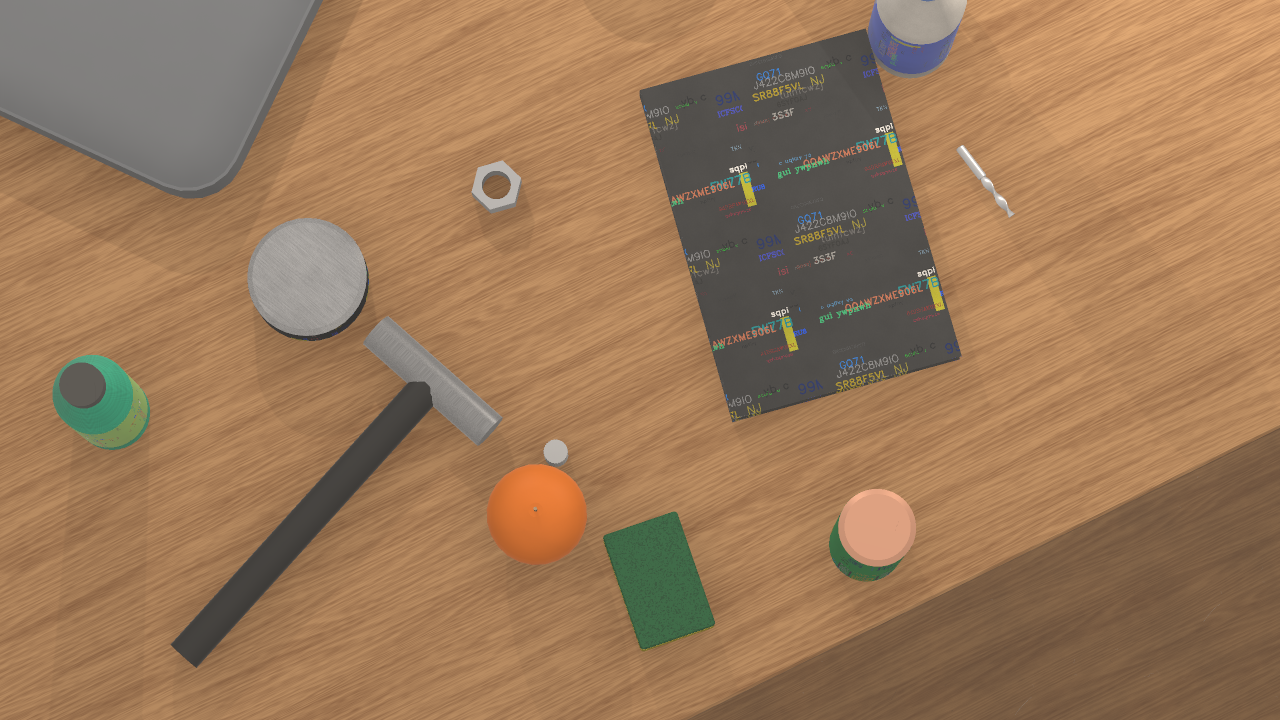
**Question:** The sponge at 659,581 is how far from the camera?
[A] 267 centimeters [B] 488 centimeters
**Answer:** [A]

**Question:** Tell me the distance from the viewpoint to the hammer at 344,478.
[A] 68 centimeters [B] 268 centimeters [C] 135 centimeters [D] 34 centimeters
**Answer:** [B]

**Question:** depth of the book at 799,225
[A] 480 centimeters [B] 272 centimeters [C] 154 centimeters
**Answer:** [B]

